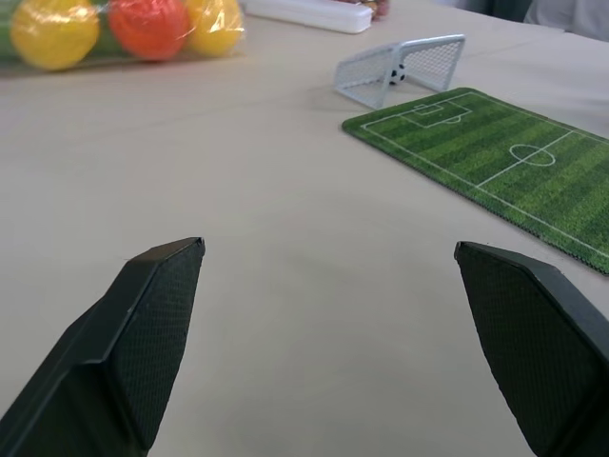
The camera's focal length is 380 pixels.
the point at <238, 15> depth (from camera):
41.6cm.
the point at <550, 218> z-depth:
21.7cm.
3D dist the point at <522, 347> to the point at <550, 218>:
18.0cm.
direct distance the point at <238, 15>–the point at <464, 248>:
41.8cm.
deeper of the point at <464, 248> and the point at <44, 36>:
The point at <44, 36>.
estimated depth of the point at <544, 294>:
6.7cm.
